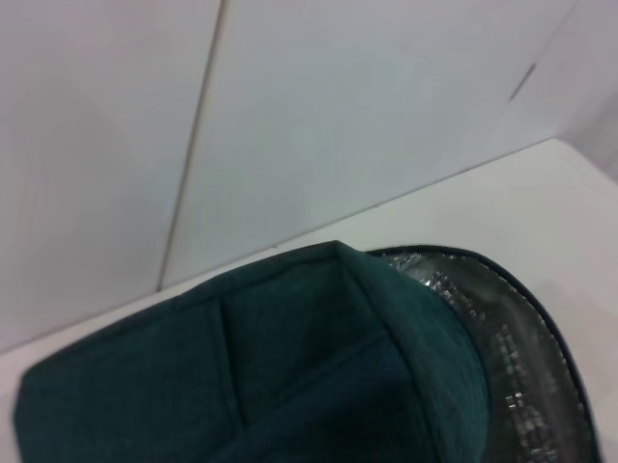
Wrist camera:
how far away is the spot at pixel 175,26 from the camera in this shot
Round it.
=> 27 centimeters
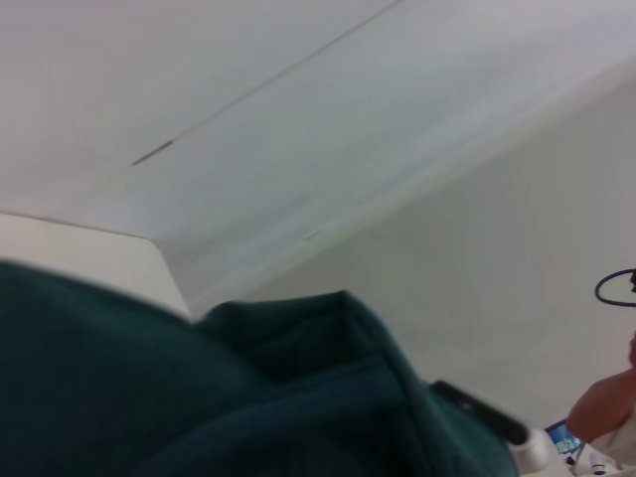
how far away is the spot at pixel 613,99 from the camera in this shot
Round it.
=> 160 centimeters
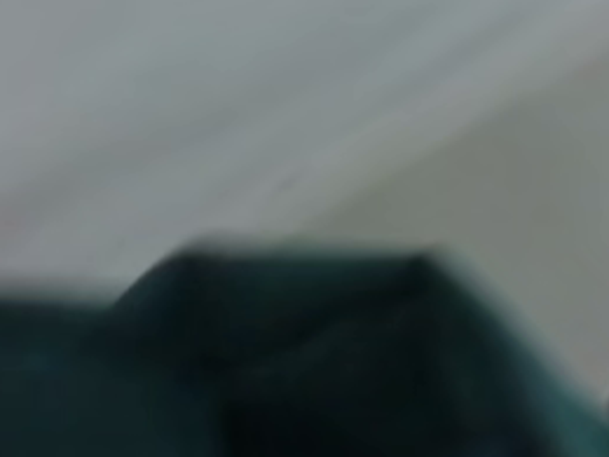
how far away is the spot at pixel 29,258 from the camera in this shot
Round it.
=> 111 centimeters
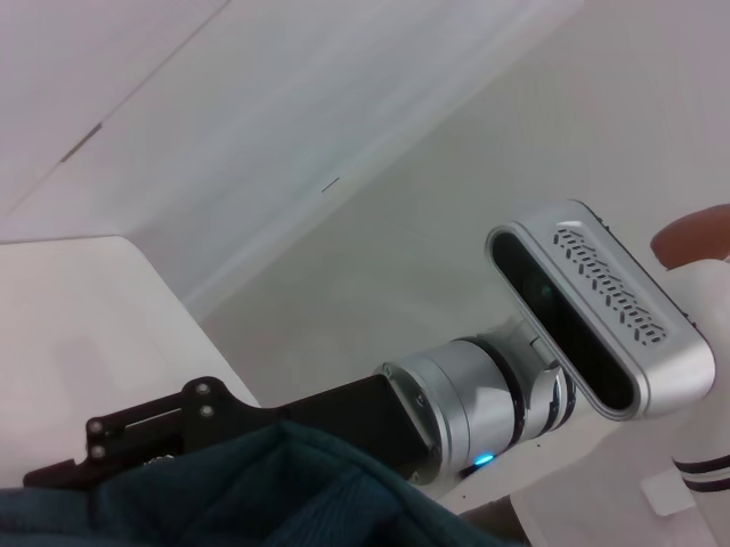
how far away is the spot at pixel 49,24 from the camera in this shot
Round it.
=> 39 centimeters
